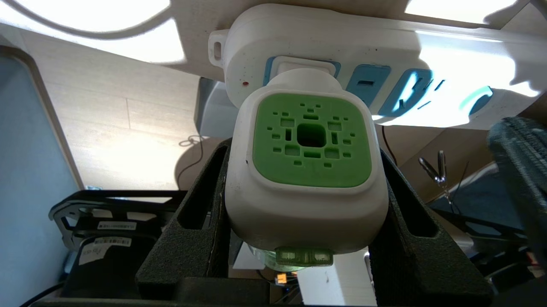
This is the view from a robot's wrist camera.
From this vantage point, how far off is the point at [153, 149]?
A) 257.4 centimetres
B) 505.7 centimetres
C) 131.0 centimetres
C
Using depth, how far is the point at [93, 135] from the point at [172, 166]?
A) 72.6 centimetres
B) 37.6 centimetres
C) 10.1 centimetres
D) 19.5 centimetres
B
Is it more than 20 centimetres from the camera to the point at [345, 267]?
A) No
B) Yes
B
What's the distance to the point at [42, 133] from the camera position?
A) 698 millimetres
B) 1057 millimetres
B
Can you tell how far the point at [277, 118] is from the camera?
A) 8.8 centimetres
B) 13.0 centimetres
A
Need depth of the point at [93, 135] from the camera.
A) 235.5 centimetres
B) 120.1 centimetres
B
